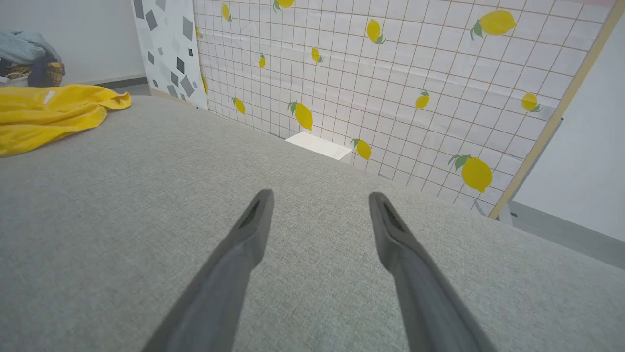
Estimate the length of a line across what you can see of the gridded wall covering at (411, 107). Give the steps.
Real size ≈ 122.8 cm
Edges: (209, 107), (555, 107)
Size in the image = 555 - 209 = 346 px
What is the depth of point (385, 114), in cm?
72.9
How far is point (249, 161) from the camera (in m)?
0.28
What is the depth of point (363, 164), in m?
0.83
